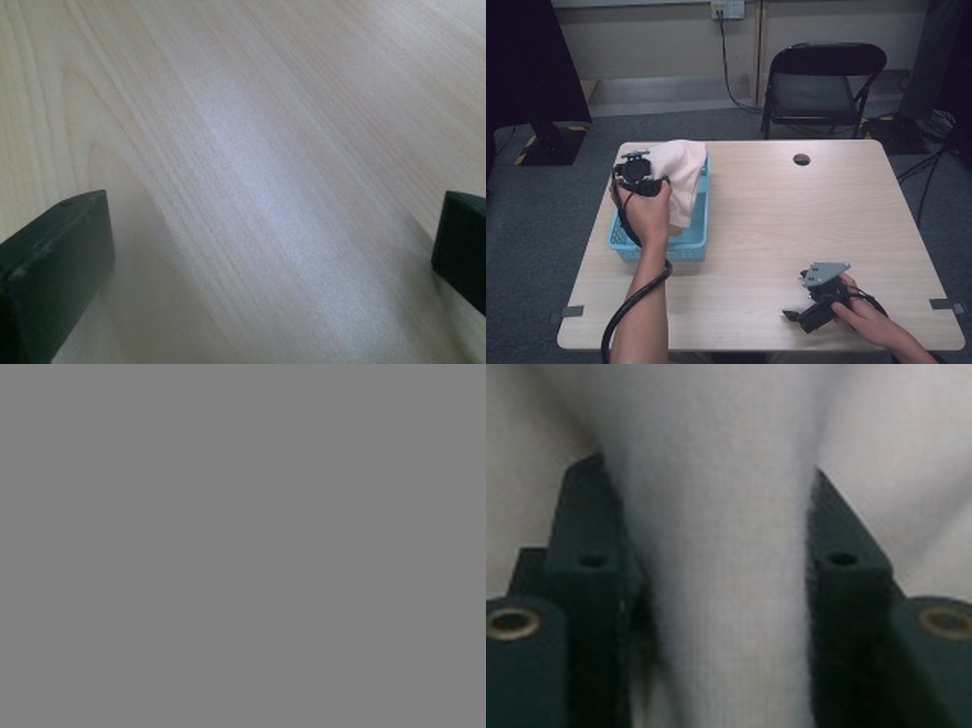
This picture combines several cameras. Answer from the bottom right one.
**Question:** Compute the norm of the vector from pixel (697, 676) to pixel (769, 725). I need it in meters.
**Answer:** 0.009 m or so.

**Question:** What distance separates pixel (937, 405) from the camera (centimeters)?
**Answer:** Somewhere near 15.3 cm.

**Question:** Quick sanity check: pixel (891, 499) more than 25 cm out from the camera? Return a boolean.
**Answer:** false

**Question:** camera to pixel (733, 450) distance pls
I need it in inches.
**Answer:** I'd estimate 3.3 in.

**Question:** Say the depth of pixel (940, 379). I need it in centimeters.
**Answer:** The camera is 15.3 cm from pixel (940, 379).

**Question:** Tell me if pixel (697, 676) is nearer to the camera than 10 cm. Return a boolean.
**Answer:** true

